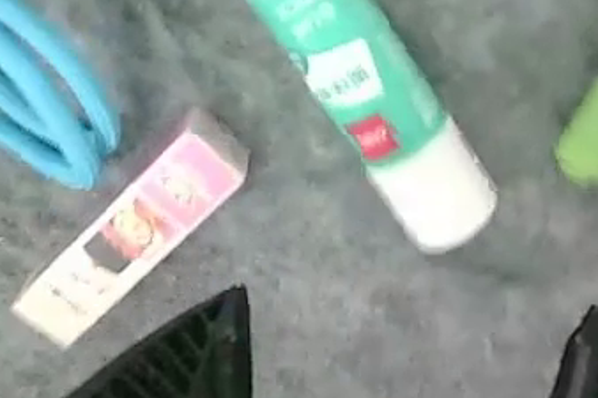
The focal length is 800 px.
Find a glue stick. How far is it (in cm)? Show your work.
Location: (340, 52)
Endpoints: (309, 84), (391, 29)
Apparent size = sqrt((391 - 309)^2 + (84 - 29)^2) = 99 px
Actual size ≈ 1.9 cm
Distance from the camera = focal length * actual size / apparent size = 800 * 1.9 / 99 = 15.4 cm
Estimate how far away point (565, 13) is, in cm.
16.2
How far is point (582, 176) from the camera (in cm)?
16.8
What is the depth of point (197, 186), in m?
0.161
